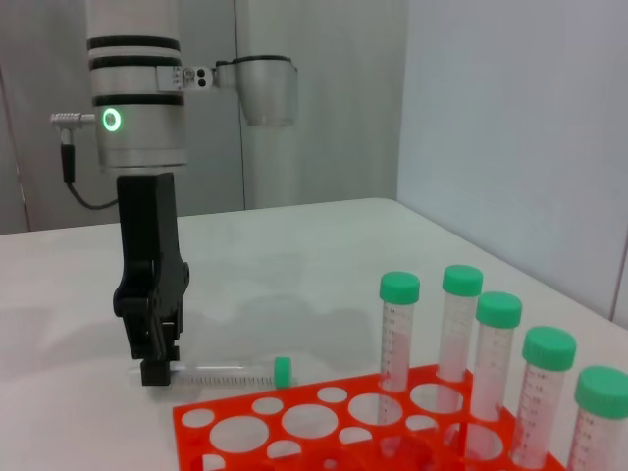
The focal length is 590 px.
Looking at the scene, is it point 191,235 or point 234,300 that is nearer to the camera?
point 234,300

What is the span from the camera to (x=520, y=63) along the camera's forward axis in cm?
59.6

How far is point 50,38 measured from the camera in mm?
1410

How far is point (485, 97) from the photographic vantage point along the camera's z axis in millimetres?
659

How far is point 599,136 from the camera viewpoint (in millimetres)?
512

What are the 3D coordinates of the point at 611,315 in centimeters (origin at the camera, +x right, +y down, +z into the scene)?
(25.4, 6.8, 52.4)

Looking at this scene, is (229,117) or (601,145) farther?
(229,117)

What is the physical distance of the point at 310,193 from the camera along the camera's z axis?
1323mm

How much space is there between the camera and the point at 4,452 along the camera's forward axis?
36.9 centimetres

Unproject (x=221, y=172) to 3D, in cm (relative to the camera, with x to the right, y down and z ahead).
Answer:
(-28.1, -18.4, 168.2)

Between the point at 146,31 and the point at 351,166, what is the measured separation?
786 millimetres

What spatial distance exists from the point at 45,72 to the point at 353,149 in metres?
0.831

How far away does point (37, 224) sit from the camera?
5.149ft

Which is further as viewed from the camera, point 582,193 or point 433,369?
point 582,193

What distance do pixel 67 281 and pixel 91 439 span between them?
0.265 metres

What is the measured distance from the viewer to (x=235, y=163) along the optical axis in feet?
5.523

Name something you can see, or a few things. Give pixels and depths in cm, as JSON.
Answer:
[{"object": "whole tube", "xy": [236, 373], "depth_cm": 43.8}]

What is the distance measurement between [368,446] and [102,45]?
26.7 cm
